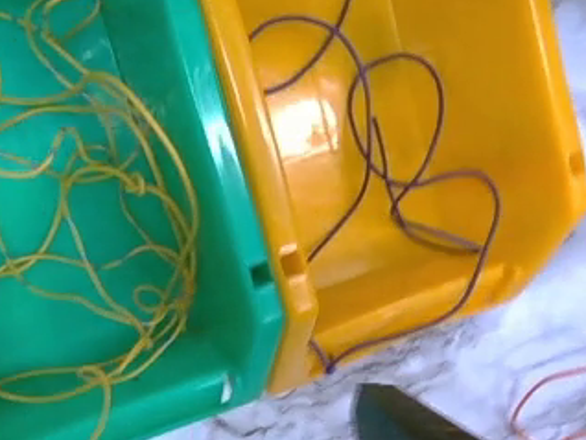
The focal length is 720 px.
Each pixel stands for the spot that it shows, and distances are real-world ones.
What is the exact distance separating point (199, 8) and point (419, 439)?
0.479 feet

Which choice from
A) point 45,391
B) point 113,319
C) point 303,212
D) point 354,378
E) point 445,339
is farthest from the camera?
point 445,339

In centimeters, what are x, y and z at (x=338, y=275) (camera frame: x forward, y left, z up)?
(31.3, -1.9, -2.4)

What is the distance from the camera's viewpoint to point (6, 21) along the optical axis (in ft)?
0.807

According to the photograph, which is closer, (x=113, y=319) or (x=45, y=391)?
(x=45, y=391)

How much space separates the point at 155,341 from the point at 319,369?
0.207 feet

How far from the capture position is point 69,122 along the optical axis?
0.886 feet

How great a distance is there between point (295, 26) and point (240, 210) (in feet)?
0.378

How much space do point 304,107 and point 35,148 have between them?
110 millimetres

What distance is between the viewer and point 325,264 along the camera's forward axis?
1.021 ft

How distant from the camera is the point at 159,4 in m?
0.213

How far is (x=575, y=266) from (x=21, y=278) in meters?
0.279

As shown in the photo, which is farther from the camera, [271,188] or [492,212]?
[492,212]

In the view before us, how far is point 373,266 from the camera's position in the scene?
1.041 feet

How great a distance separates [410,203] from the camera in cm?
32.3

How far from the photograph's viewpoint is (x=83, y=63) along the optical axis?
0.871 feet

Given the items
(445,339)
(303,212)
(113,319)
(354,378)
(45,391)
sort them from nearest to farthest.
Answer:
(45,391), (113,319), (303,212), (354,378), (445,339)

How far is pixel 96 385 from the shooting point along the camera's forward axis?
0.249m

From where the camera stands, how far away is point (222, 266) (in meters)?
0.237

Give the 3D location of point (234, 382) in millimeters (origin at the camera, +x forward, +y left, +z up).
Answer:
(254, 21, -58)

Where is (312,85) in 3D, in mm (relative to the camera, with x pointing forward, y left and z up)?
(309, -7, 54)

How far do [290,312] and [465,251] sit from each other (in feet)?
0.362

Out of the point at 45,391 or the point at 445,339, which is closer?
the point at 45,391
